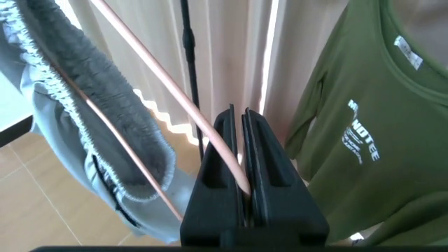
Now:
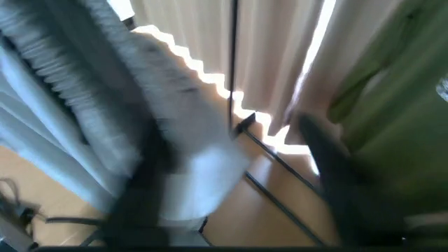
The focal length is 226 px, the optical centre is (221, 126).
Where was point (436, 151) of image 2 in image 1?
[350, 185]
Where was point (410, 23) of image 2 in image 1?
[322, 86]
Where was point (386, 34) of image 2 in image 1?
[310, 92]
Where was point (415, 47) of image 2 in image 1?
[328, 104]
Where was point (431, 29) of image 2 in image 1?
[333, 92]
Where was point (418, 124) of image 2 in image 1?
[337, 164]
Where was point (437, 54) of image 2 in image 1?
[339, 111]
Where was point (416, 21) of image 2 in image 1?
[325, 85]
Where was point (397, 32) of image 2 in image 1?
[316, 91]
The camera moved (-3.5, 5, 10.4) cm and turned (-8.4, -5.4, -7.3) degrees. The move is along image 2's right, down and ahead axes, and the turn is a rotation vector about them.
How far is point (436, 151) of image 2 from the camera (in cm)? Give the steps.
Same point in image 1: (350, 185)
Lens distortion: too large to triangulate
Depth: about 32.6 cm
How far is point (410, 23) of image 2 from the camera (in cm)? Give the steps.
Same point in image 1: (322, 86)
Lens distortion: too large to triangulate
Depth: about 41.7 cm
